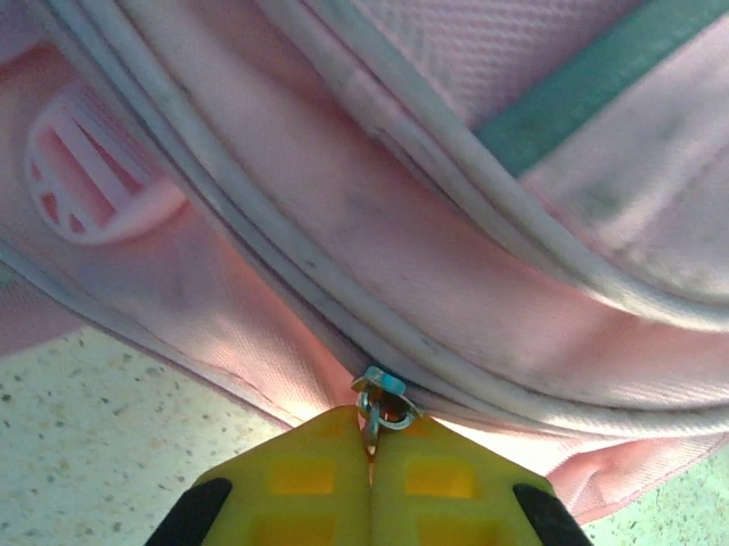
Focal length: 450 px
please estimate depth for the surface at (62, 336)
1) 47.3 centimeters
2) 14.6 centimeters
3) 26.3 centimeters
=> 2
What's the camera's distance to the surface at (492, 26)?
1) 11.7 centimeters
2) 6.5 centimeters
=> 2
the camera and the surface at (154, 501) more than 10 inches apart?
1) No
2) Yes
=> 1
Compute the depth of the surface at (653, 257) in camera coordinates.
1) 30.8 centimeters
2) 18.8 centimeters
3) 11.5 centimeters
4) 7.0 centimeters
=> 4
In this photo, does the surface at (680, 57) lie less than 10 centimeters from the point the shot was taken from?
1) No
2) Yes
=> 2
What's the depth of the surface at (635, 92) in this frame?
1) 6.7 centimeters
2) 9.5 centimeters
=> 1
